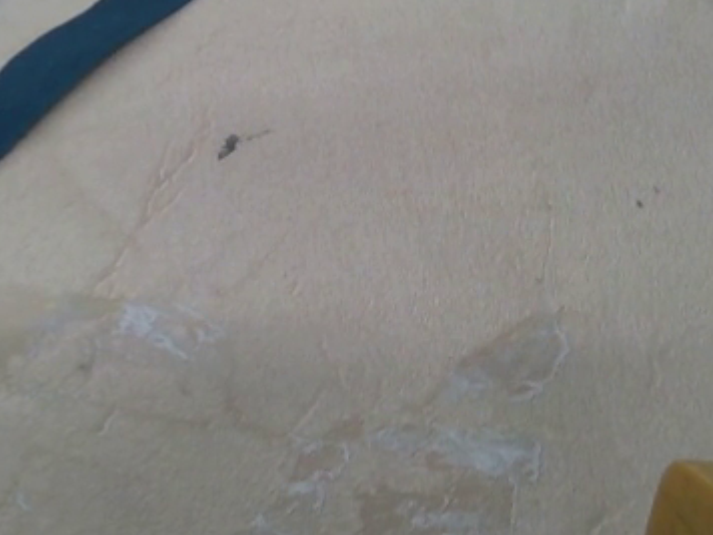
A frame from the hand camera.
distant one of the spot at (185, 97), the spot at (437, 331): the spot at (185, 97)
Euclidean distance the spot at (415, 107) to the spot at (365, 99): 1.4 cm
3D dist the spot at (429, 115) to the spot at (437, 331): 6.5 cm
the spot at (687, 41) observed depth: 23.4 cm
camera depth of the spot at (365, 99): 21.6 cm
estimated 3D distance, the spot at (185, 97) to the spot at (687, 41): 14.3 cm
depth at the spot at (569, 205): 19.8 cm
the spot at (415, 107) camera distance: 21.4 cm
